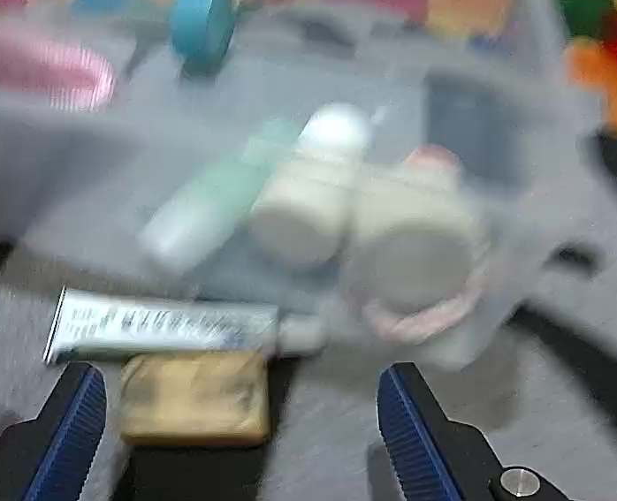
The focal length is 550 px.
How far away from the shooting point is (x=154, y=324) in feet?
0.496

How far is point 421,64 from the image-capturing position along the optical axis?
25.1 cm

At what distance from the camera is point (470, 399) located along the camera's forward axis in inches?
6.07

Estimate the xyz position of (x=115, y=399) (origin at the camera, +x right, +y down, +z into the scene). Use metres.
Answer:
(-0.055, 0.044, 0.148)

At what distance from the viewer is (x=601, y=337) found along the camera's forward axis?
16.8cm

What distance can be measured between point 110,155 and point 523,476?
11.2 centimetres

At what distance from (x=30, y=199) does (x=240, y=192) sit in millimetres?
75

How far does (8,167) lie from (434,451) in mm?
135

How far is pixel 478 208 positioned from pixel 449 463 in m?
0.051

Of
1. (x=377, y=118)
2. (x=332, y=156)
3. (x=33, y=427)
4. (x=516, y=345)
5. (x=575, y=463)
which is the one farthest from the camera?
(x=377, y=118)

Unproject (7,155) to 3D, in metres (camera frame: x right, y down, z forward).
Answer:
(-0.084, -0.027, 0.135)

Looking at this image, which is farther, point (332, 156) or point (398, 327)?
point (398, 327)

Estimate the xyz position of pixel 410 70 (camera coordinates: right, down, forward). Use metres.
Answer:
(0.052, -0.088, 0.255)

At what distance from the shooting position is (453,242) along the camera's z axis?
0.391 ft

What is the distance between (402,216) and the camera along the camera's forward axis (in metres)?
0.117

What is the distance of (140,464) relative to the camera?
0.136 metres

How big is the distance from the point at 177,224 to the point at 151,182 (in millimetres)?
16

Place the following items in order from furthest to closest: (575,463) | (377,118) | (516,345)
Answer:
(377,118) > (516,345) > (575,463)

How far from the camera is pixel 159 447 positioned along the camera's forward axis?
14.0 cm

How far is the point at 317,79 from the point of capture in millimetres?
247

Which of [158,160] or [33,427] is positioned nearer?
[33,427]

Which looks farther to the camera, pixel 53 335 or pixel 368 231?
pixel 53 335

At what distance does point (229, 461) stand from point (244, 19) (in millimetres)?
205
